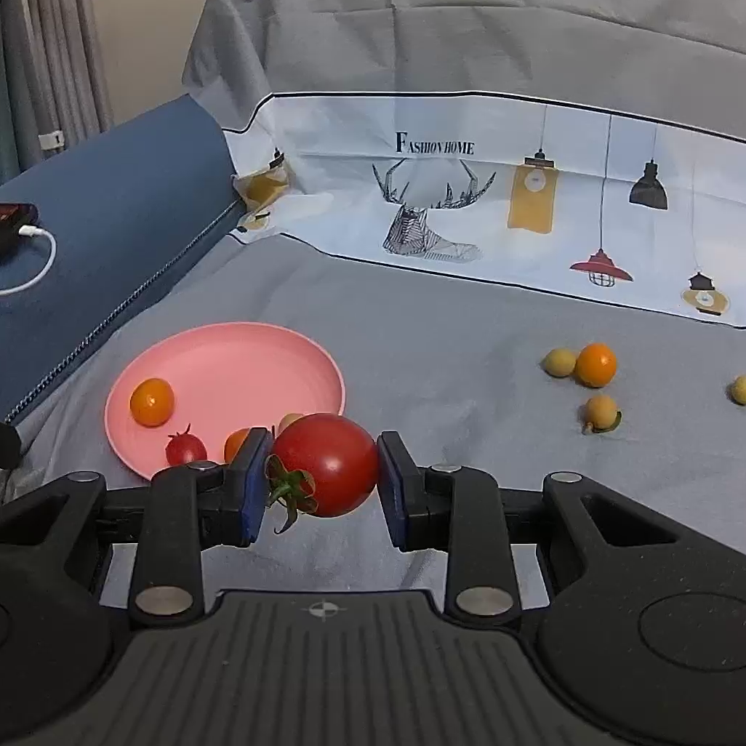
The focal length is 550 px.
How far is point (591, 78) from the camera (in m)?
0.59
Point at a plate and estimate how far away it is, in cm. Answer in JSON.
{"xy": [243, 366], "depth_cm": 47.7}
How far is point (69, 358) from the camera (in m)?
0.45
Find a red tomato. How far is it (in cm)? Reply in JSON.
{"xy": [327, 464], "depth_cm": 12.1}
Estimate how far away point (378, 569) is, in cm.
31.6
